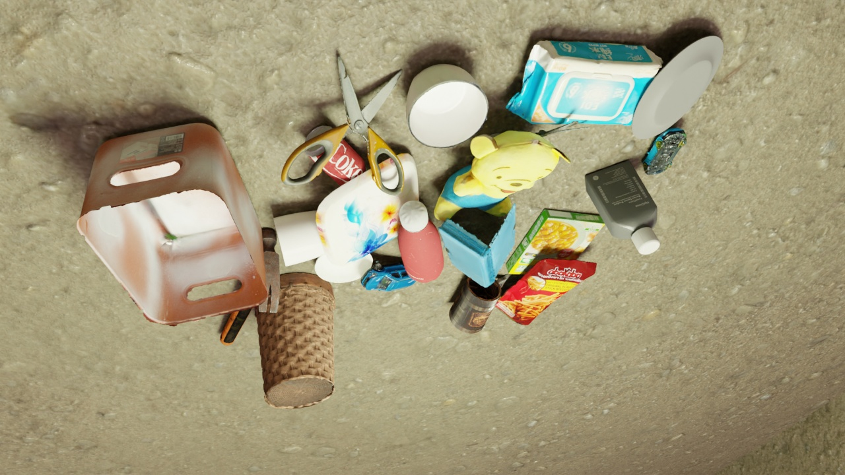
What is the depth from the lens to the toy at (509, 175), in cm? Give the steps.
Opposite edges: (437, 220), (539, 135)
True size parallel to the image plane ≈ 20.7 cm
Size in the image = sqrt((539 - 437)^2 + (220 - 135)^2) = 133 px
Focal length ≈ 610 px
Distance from the camera = focal length * true size / size in the image = 610 * 20.7 / 133 = 94.9 cm
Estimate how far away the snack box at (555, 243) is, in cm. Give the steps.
Opposite edges: (508, 272), (603, 221)
True size parallel to the image plane ≈ 21.4 cm
Size in the image = sqrt((603 - 508)^2 + (272 - 221)^2) = 108 px
Distance from the camera = focal length * true size / size in the image = 610 * 21.4 / 108 = 120.9 cm
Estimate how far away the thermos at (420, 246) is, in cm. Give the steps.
Opposite edges: (409, 200), (427, 282)
True size parallel to the image plane ≈ 14.1 cm
Size in the image = sqrt((427 - 409)^2 + (282 - 200)^2) = 84 px
Distance from the camera = focal length * true size / size in the image = 610 * 14.1 / 84 = 102.4 cm
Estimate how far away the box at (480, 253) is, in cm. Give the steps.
Opposite edges: (513, 204), (482, 286)
True size parallel to the image plane ≈ 15.3 cm
Size in the image = sqrt((513 - 482)^2 + (286 - 204)^2) = 88 px
Distance from the camera = focal length * true size / size in the image = 610 * 15.3 / 88 = 106.1 cm
